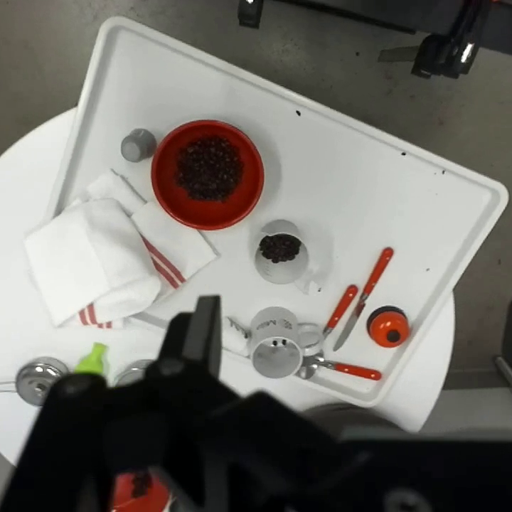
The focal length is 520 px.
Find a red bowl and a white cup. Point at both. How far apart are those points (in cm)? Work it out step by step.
Red bowl: at (209, 215), depth ≈ 81.3 cm
White cup: at (276, 353), depth ≈ 86.3 cm
Gap across the image ≈ 24.7 cm
Depth gap = 86.3 - 81.3 = 5.0 cm
Distance = √(gap across the image² + depth gap²) = √(24.7² + 5.0²) = 25.2 cm
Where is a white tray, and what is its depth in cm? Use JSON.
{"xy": [370, 194], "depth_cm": 81.7}
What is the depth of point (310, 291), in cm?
88.1
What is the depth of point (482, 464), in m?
0.091
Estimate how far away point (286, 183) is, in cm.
81.2
